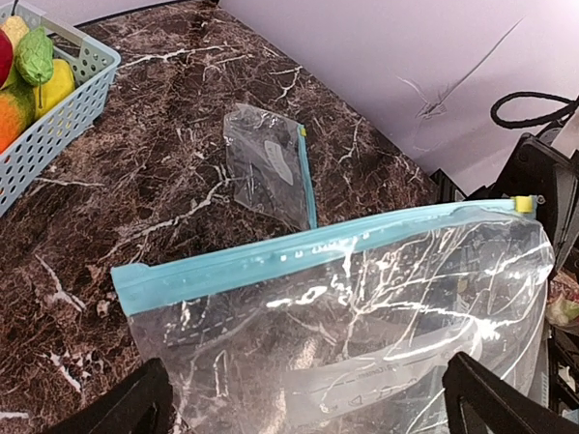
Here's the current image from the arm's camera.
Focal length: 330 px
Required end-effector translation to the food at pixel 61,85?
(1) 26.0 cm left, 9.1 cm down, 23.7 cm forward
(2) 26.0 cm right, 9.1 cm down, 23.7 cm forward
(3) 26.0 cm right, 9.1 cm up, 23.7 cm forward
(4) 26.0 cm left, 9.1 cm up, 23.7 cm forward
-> (4) 26.0 cm left, 9.1 cm up, 23.7 cm forward
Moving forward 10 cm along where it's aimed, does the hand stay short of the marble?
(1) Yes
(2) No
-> (1) Yes
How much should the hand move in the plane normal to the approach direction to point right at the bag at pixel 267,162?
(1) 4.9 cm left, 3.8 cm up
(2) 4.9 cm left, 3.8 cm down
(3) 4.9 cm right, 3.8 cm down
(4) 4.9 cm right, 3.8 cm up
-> (2) 4.9 cm left, 3.8 cm down
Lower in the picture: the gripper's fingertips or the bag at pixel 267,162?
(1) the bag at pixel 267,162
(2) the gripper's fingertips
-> (2) the gripper's fingertips
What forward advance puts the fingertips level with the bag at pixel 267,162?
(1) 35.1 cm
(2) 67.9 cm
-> (1) 35.1 cm
